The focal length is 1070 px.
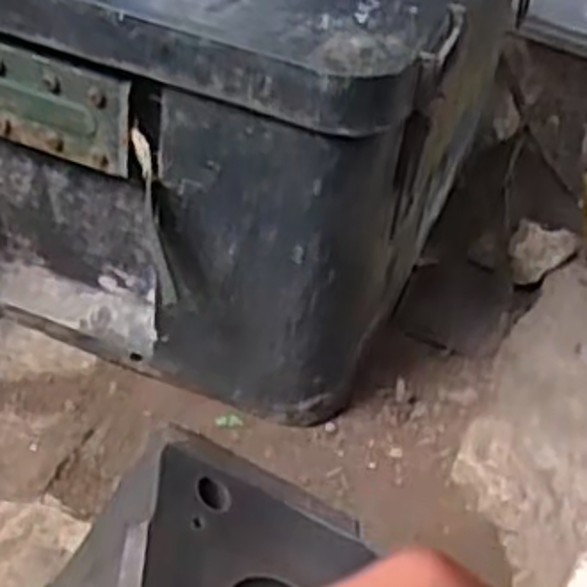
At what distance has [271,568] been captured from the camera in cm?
33.9

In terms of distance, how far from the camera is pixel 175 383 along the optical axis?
61.1 centimetres

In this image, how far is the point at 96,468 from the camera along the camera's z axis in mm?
556

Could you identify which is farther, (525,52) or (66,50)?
(525,52)

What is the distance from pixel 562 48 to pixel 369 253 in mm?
475

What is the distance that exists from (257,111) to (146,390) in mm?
206

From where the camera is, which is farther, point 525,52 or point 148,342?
point 525,52

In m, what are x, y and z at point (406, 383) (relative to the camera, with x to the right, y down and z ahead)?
(0.066, 0.053, 0.629)

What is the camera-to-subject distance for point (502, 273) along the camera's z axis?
2.348 feet

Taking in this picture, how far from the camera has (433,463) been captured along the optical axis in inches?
22.90

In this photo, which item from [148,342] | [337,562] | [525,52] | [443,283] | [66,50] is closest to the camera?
[337,562]

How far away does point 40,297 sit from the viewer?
2.018ft

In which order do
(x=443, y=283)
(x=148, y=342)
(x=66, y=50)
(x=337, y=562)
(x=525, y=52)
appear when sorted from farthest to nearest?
1. (x=525, y=52)
2. (x=443, y=283)
3. (x=148, y=342)
4. (x=66, y=50)
5. (x=337, y=562)

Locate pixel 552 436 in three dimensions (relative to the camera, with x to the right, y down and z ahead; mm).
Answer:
(143, 80, 600)

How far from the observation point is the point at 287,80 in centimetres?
45.1

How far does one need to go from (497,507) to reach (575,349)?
14.4cm

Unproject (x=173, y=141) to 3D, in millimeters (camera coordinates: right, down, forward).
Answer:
(-56, -70, 496)

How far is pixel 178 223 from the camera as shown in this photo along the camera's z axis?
528 mm

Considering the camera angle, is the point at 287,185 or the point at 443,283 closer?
the point at 287,185

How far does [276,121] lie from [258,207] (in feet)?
0.17

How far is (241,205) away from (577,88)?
498 mm

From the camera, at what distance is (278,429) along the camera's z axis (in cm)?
59.4

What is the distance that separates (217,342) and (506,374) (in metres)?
0.17
